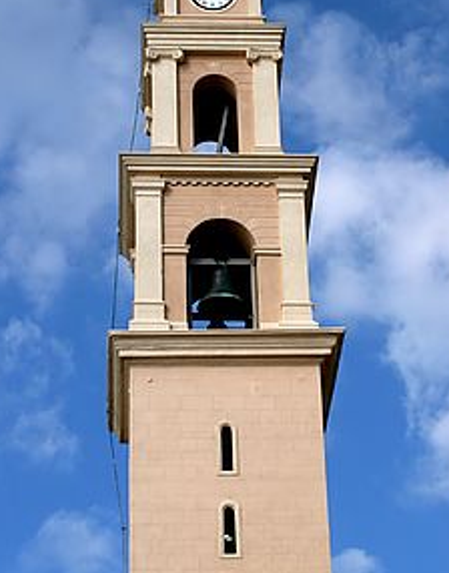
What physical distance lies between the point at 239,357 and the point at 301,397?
107 cm

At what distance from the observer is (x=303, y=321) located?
2874cm

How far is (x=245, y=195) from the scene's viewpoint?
98.5ft

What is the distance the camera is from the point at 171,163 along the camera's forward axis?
30028mm

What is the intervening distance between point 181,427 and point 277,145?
17.4 feet

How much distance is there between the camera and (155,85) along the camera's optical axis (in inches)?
1224

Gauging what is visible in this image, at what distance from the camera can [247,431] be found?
27.8 metres

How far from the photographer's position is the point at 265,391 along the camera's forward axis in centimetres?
2815

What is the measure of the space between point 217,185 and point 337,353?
339 centimetres

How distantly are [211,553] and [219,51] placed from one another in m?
8.86

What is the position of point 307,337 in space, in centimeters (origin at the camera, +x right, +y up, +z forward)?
(121, -74, 2836)

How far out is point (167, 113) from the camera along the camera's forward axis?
1214 inches

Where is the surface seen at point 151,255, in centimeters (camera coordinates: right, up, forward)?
(-109, 47, 2925)

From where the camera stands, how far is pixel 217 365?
28258mm

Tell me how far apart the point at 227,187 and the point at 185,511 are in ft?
18.1

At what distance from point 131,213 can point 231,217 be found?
178 centimetres

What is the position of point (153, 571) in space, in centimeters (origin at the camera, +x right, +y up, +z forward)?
(-97, -392, 2677)

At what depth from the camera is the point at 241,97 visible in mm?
31254
